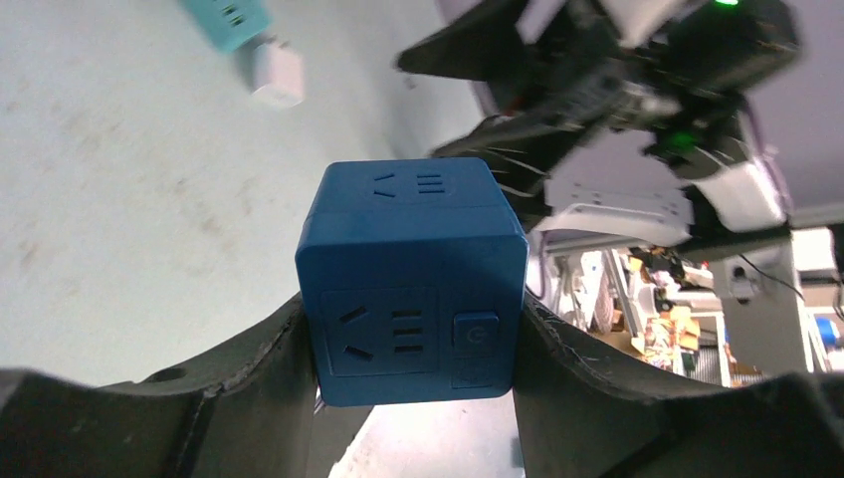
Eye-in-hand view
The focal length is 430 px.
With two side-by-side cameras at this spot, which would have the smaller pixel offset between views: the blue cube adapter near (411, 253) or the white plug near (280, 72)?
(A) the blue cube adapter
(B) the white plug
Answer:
(B) the white plug
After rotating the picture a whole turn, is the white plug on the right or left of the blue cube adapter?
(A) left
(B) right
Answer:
(A) left
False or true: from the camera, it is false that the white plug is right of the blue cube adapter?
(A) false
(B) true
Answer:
(B) true
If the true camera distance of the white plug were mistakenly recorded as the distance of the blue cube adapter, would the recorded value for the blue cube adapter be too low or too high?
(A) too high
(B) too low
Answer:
(A) too high
